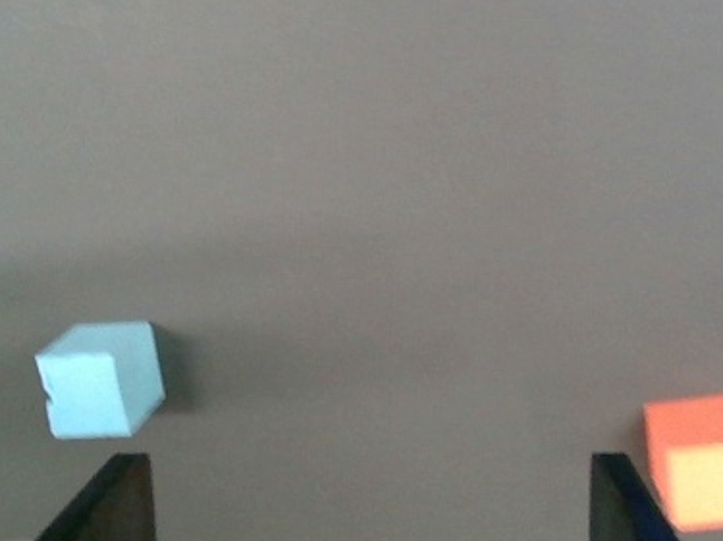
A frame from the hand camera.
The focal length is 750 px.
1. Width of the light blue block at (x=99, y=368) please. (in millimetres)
~81 mm
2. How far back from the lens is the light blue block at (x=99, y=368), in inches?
~20.2 in
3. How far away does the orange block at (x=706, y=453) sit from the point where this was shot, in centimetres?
~50.4 cm
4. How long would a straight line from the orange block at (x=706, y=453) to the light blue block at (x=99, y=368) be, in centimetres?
~42.0 cm
